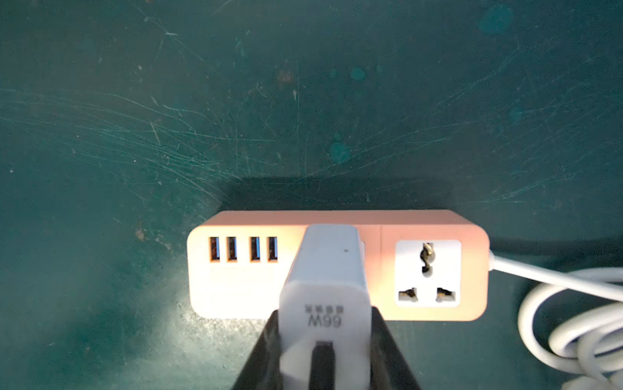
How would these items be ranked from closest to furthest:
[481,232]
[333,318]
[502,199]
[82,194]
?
[333,318] → [481,232] → [502,199] → [82,194]

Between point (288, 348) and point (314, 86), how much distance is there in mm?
129

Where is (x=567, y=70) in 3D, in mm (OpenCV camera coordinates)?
(151, -68, 143)

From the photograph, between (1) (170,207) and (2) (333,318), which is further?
(1) (170,207)

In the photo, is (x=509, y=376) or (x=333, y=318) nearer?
(x=333, y=318)

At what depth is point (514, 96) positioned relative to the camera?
14.6 cm

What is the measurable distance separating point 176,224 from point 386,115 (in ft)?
0.491

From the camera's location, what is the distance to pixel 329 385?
0.069 meters

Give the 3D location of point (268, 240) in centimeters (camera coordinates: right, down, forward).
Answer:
(-2.3, 2.2, 13.9)

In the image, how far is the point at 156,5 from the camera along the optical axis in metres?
0.156

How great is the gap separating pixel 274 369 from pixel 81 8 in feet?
0.726

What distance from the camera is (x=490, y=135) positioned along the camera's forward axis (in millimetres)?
150

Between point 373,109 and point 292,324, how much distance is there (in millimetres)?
122

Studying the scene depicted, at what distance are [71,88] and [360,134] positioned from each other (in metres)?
0.187

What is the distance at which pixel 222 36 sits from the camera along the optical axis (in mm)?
155

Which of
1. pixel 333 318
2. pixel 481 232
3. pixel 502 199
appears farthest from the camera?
pixel 502 199

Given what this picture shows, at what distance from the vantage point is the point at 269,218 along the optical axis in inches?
5.87

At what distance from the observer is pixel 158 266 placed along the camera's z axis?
0.580ft

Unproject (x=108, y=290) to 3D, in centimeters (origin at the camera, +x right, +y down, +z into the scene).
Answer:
(-13.8, 6.0, 18.2)

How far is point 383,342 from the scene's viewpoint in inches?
3.07

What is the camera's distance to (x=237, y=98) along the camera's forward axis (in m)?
0.159
